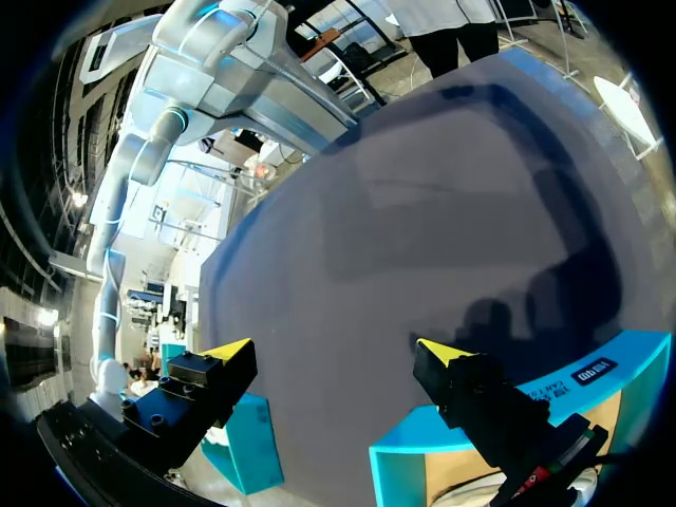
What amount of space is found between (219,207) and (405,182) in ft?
11.147

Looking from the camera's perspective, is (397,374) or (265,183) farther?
(265,183)

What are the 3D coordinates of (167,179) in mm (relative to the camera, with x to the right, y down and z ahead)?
(-2786, -1316, 2736)

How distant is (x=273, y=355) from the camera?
52.3 centimetres

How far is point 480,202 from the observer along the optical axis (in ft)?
0.953

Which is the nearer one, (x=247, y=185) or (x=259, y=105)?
(x=259, y=105)

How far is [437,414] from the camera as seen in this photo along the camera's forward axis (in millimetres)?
217

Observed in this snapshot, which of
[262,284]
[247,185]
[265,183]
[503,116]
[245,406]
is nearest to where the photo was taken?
[503,116]

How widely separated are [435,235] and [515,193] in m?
0.156

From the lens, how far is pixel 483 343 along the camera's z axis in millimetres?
245

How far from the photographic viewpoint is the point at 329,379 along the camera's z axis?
39.7 cm

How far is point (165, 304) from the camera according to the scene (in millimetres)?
3791

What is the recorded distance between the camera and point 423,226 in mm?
350

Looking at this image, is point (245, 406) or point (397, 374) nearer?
point (397, 374)

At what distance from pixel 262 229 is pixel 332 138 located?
519 millimetres

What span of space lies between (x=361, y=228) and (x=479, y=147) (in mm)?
279

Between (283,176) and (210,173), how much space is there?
65.26 inches

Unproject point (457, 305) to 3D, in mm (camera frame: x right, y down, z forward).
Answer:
(176, 68, 285)

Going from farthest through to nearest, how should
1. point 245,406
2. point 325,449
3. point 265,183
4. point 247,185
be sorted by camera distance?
1. point 247,185
2. point 265,183
3. point 245,406
4. point 325,449

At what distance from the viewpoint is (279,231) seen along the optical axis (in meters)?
0.622

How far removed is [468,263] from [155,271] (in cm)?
781.5

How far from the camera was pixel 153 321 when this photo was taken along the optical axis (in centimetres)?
451.0

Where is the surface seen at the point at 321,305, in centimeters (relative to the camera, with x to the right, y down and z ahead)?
(-3.0, 9.7, 45.4)
